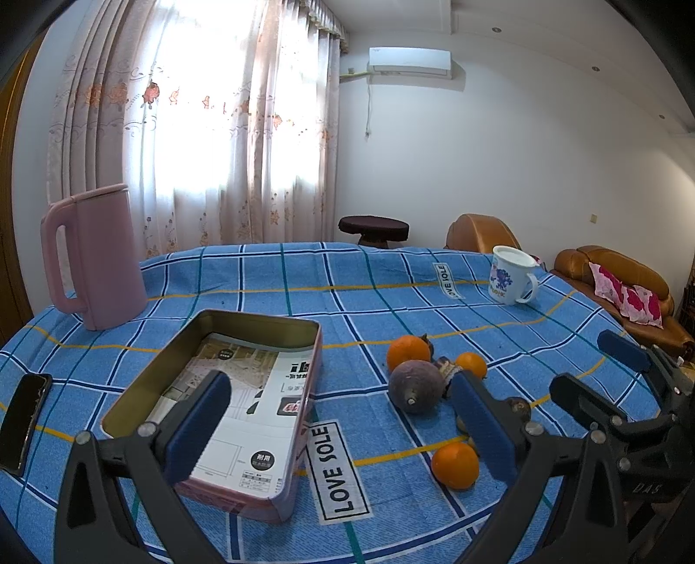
[request] Quick one: depth of the box at (255, 427)? A rough figure will do. Don't use digits.
[reply] two hundred millimetres
[request] How far is the dark stool at (373, 227) from where the picture was taken? A rough figure will do. Don't use digits.
[reply] two thousand eighty-six millimetres
[request] Can you estimate how far the box at (255, 427) is from the dark stool at (373, 227)? A rough figure will do. Don't use digits.
[reply] two thousand thirty-two millimetres
[request] So how far is the surface at (303, 368) from the surface at (503, 208)? A rough figure will do. Don't use digits.
[reply] two thousand six hundred forty millimetres
[request] depth from camera for the surface at (452, 159)
A rough figure will do. Don't use digits.
[reply] two thousand one hundred sixteen millimetres
